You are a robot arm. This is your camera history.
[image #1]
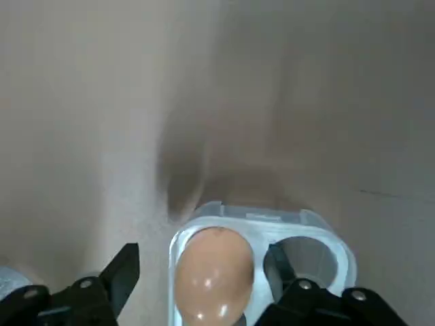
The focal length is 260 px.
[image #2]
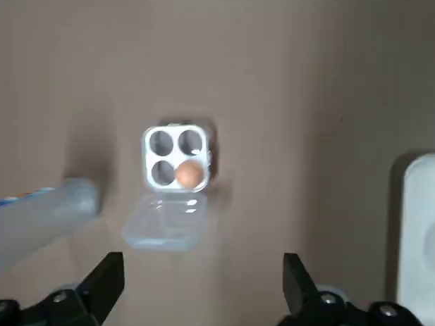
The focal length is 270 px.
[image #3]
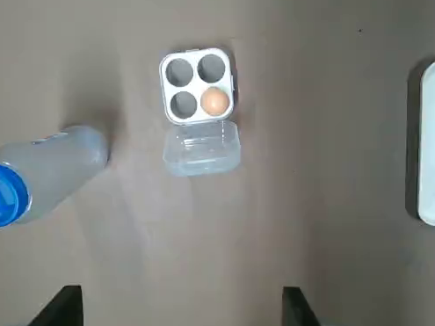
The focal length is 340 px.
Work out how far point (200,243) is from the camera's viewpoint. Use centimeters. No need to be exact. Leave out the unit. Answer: 59
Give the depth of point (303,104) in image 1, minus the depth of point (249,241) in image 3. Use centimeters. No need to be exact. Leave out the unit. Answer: -43
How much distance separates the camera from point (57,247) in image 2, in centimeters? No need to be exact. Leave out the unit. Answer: 52
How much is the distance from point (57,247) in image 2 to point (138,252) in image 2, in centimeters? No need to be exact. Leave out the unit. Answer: 17
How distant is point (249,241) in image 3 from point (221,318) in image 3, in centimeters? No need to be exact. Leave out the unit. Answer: 16
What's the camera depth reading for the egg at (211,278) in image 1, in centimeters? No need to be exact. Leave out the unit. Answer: 12
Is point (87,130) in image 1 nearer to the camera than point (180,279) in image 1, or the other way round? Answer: point (180,279) in image 1
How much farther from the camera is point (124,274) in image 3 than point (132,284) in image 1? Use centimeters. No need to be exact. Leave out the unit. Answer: 46
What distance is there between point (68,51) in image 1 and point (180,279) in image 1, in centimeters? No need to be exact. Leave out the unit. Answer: 16
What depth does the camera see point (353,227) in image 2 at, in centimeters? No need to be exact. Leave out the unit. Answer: 42
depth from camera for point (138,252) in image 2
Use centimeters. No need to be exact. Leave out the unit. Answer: 49
